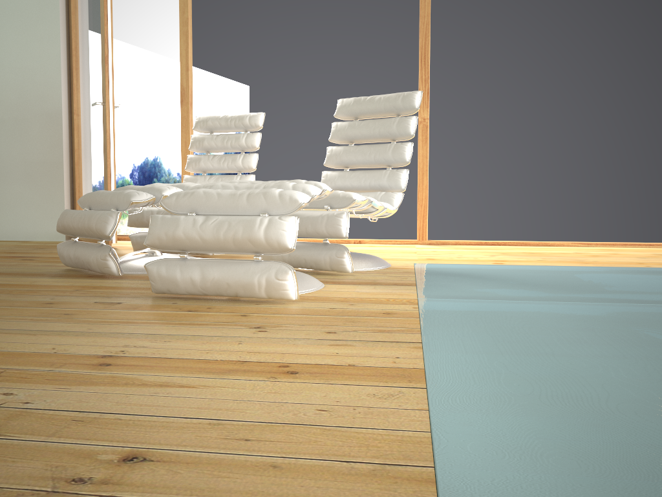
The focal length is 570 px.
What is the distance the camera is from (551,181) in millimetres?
4256

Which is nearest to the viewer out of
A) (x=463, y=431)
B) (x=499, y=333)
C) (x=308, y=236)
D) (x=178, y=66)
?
(x=463, y=431)

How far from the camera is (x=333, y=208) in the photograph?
8.90ft

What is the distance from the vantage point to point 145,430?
0.91 m

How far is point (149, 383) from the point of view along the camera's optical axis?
3.71 feet

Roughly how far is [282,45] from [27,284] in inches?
110

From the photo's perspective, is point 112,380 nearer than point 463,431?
No

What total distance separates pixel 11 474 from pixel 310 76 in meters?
3.99

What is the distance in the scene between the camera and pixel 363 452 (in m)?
0.83

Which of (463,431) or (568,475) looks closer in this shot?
(568,475)

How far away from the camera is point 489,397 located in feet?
3.46

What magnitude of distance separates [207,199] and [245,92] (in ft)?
8.59

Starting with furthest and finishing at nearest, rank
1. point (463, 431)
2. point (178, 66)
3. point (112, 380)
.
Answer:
point (178, 66), point (112, 380), point (463, 431)

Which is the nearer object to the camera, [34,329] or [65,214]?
[34,329]

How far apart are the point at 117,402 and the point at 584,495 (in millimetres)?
762

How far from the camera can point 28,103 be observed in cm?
460

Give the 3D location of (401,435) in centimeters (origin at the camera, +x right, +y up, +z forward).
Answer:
(11, -32, 89)

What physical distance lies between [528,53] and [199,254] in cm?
279

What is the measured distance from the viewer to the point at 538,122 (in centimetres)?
424

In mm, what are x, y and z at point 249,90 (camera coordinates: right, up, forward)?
(-639, 1105, 4514)

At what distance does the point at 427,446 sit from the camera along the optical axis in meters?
0.85

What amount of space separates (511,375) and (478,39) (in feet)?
11.8

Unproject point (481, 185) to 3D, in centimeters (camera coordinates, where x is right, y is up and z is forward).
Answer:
(114, 35, 432)
